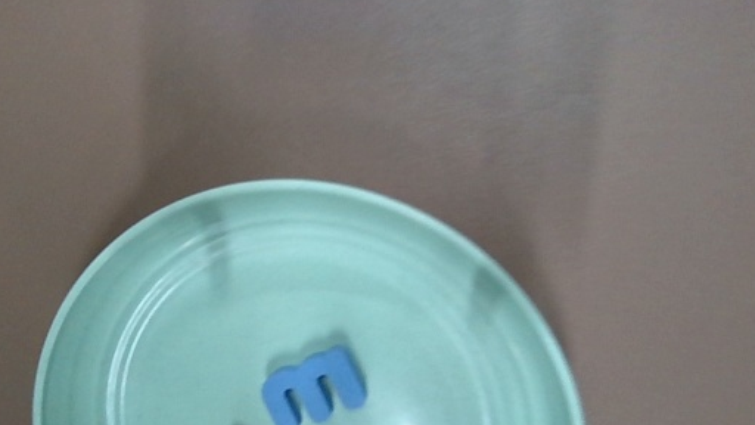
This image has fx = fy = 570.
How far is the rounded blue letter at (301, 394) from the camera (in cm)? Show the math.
Actual size ≈ 3.8 cm
Endpoints: (268, 408), (358, 371)
Size in the image = √((358 - 268)² + (408 - 371)²) = 97 px
Depth = focal length × actual size / size in the image = 570 × 3.8 / 97 = 22.3 cm
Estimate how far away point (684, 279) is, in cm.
19.8
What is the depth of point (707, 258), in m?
0.196
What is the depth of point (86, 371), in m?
0.221
